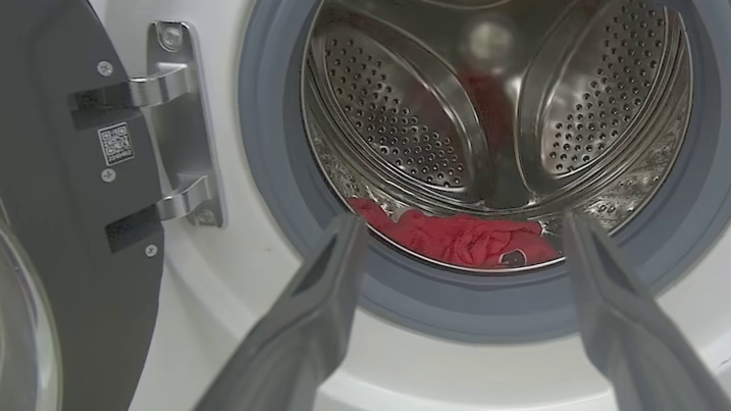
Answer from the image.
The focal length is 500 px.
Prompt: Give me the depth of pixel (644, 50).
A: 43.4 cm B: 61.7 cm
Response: B

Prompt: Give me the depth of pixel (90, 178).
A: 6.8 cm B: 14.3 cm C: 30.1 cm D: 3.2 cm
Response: C

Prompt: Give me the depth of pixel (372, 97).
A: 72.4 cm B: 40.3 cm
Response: A

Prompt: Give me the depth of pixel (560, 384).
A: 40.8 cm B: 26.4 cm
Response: A

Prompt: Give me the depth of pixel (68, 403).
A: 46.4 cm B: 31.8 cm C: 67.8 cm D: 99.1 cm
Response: B

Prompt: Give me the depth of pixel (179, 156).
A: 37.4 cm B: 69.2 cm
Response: A

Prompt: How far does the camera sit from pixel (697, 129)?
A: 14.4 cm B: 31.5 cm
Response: B

